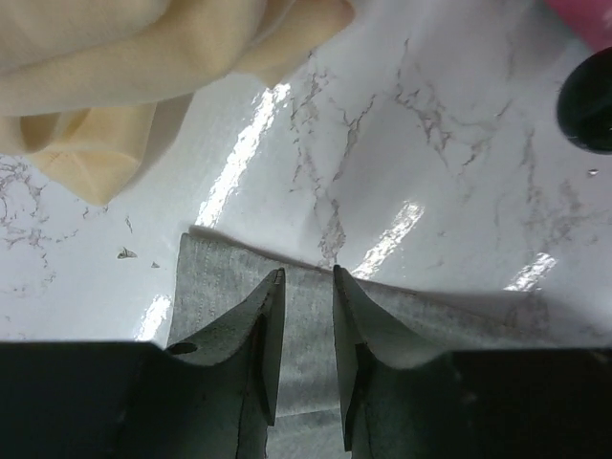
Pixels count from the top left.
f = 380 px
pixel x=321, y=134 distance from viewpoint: 15.4 centimetres
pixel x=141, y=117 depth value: 12.9 centimetres
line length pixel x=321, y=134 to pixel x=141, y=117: 6.8 centimetres
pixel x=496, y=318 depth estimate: 18.2 centimetres
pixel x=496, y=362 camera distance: 3.3 centimetres
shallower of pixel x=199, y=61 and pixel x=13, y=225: Pixel x=199, y=61
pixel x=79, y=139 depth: 13.3 centimetres
